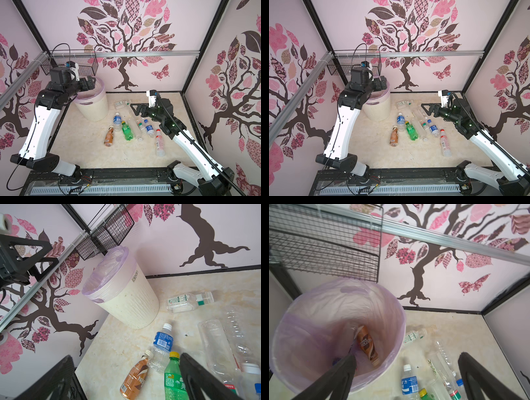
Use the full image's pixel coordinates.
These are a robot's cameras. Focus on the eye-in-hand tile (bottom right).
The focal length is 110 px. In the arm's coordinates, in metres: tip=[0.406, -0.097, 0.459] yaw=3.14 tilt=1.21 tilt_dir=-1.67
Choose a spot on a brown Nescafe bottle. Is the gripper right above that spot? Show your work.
Brown Nescafe bottle: pixel (366, 344)
Where the gripper would land: (377, 393)
Error right in the picture ≈ -0.068 m
Error up in the picture ≈ 0.139 m
Picture right, in the arm's axes = (cos(yaw), sin(yaw)) = (cos(3.14), sin(3.14)) = (-1.000, 0.002)
Picture up, in the arm's axes = (-sin(yaw), cos(yaw)) = (-0.002, -1.000)
Move = error right * picture right + error up * picture up = -0.068 * (-1.000, 0.002) + 0.139 * (-0.002, -1.000) = (0.068, -0.139) m
Goal = tip + move = (0.406, -0.097) + (0.068, -0.139) = (0.474, -0.236) m
Length of the move = sqrt(0.068^2 + (-0.139)^2) = 0.155 m
Lined up (within 0.02 m)? 0.155 >= 0.02, so no
